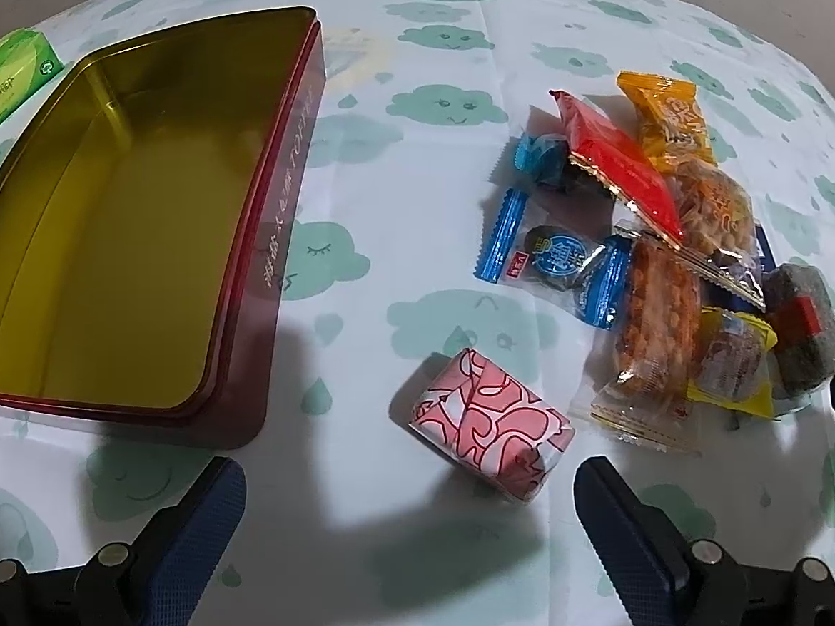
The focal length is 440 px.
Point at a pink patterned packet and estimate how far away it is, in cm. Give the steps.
Position in the image: (489, 420)
Opposite edges: (430, 383), (553, 468)
Span in the image = √((553 − 430)² + (468 − 383)²) = 150 px
Actual span ≈ 5.0 cm
Depth = focal length × actual span / span in the image = 440 × 5.0 / 150 = 14.7 cm
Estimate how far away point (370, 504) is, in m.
0.15
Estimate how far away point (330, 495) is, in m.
0.15
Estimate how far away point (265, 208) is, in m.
0.15
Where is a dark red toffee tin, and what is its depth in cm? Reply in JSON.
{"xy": [243, 313], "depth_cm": 13.1}
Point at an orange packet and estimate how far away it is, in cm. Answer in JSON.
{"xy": [667, 120], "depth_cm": 20.6}
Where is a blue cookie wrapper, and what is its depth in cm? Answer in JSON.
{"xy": [557, 263], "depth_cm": 17.0}
